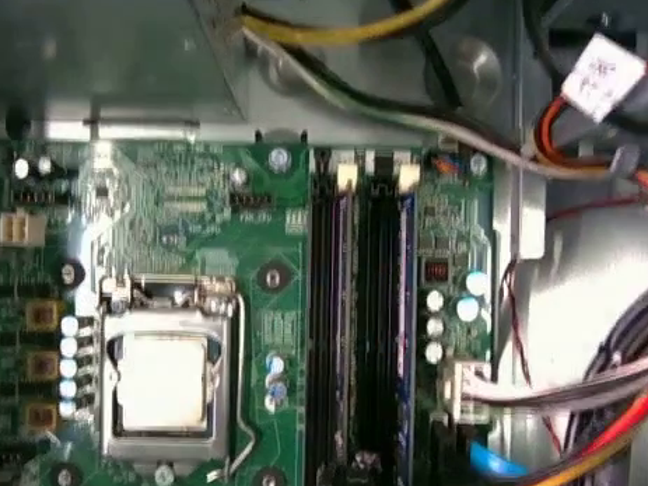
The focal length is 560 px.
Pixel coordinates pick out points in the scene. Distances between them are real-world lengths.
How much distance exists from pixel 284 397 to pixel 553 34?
16.9 centimetres

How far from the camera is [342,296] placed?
0.656 feet

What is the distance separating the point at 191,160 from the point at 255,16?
0.055 m

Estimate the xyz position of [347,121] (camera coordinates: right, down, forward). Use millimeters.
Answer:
(9, -46, 215)

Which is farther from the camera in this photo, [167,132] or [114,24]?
[167,132]

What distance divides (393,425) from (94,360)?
0.109 metres

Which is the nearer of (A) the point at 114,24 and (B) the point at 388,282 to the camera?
(A) the point at 114,24

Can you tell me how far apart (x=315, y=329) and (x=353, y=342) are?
0.047ft

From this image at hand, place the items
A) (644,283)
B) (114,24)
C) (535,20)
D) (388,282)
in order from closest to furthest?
1. (114,24)
2. (535,20)
3. (388,282)
4. (644,283)

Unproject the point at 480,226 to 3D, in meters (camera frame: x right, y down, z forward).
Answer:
(0.058, -0.006, 0.206)

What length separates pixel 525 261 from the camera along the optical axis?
21.8 centimetres

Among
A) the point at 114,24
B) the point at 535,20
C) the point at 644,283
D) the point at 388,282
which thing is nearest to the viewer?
the point at 114,24

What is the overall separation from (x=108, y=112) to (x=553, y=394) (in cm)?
17.6

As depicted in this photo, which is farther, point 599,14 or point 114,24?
point 599,14

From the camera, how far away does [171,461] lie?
0.195 meters

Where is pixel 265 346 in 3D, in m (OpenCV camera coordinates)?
(-0.021, 0.038, 0.201)

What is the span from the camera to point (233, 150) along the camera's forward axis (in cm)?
20.5

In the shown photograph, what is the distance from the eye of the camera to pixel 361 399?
198 mm

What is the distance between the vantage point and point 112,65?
15.4cm

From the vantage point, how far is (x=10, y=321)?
200 mm

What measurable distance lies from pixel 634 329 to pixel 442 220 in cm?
7.3

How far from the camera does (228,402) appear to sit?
197 mm

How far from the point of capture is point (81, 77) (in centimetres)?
16.5
